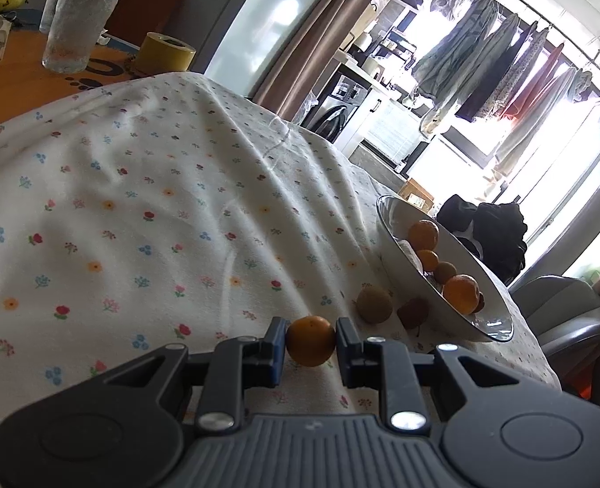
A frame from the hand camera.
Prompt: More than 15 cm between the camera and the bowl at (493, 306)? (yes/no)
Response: Yes.

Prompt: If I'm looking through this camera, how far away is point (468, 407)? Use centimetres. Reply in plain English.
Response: It's roughly 5.8 cm from the lens.

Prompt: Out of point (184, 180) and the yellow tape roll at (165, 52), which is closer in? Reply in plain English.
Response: Point (184, 180) is in front.

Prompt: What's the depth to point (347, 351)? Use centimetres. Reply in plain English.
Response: Approximately 10.6 cm.

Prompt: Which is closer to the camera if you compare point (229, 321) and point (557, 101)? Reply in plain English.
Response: It looks like point (229, 321) is nearer.

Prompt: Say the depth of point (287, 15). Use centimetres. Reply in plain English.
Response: 89.5 cm or so.

